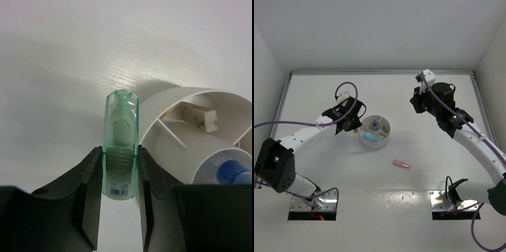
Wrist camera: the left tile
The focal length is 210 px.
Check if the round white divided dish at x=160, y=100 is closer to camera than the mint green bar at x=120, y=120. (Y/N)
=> N.
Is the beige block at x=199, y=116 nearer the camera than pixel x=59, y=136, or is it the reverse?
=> The beige block at x=199, y=116.
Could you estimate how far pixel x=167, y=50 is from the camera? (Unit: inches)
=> 9.8 inches.
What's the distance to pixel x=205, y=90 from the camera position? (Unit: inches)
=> 6.9 inches.
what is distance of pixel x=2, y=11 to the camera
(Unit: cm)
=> 21.1 centimetres.
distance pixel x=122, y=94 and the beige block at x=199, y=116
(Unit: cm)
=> 10.6 centimetres.
